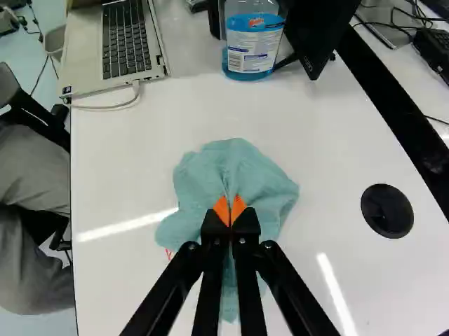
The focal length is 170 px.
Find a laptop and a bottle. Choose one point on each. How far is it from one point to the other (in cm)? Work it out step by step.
Laptop: at (113, 42), depth ≈ 37.2 cm
Bottle: at (253, 21), depth ≈ 25.5 cm
Offset across the image ≈ 30.8 cm
Depth offset = 37.2 − 25.5 = 11.7 cm
Straight-line distance = √(offset across the image² + depth offset²) = √(30.8² + 11.7²) = 32.9 cm
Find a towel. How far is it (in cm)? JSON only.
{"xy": [229, 167], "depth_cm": 22.2}
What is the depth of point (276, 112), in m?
0.33
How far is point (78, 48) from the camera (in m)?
0.36
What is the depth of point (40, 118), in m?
0.62
